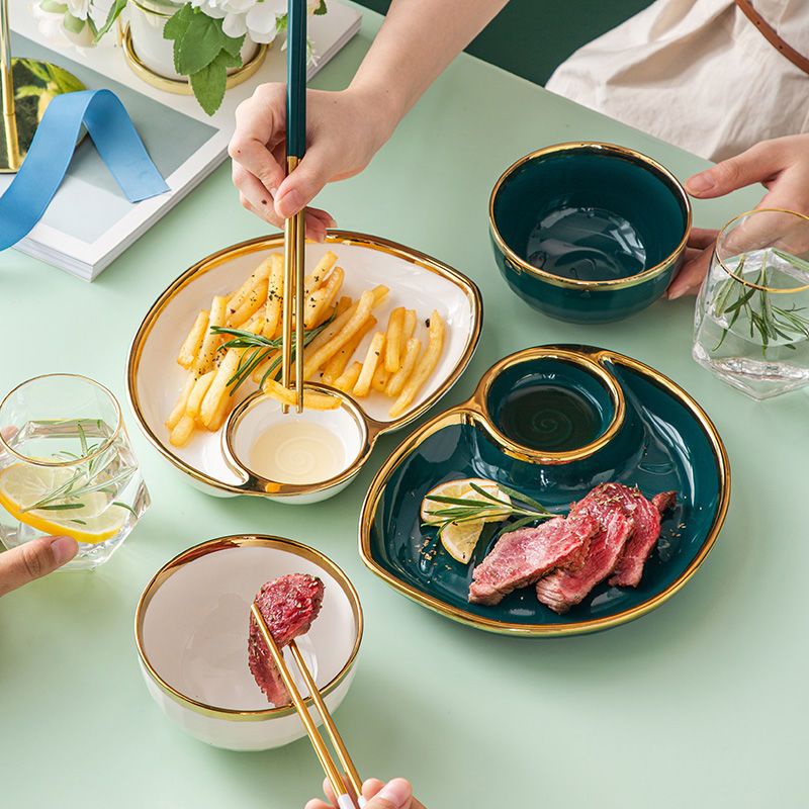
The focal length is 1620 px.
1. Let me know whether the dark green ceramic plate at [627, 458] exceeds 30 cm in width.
no
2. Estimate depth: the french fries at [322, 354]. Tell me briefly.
About 92.0 cm from the camera.
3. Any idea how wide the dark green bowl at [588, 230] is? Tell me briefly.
Around 12.1 cm across.
